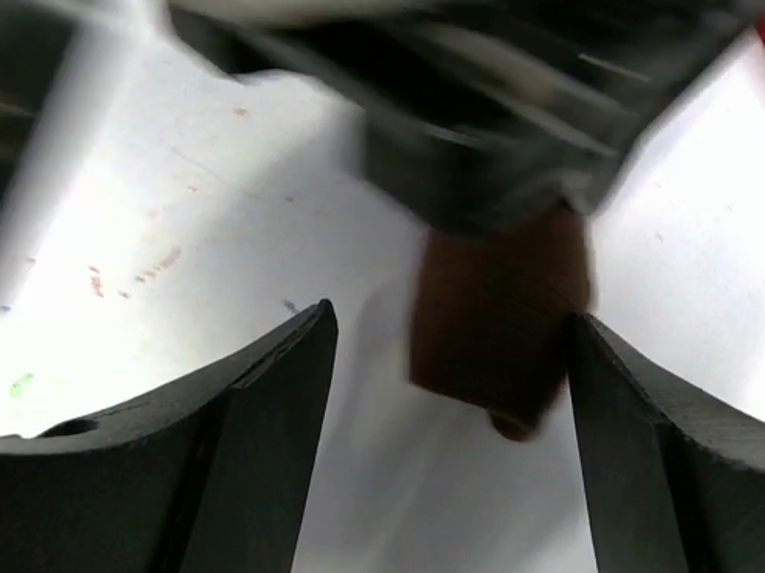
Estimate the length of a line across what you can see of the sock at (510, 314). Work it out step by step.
Real size: about 3.8 cm
Edges: (414, 290), (565, 329)
Size in the image = sqrt((565 - 414)^2 + (329 - 290)^2) = 156 px
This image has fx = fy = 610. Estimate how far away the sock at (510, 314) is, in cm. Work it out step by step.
Depth = focal length * real size / size in the image = 610 * 3.8 / 156 = 14.9 cm
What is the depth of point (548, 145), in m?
0.07
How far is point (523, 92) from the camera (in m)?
0.07
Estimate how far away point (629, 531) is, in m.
0.09
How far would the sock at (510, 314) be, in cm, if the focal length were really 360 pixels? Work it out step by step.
Depth = focal length * real size / size in the image = 360 * 3.8 / 156 = 8.8 cm
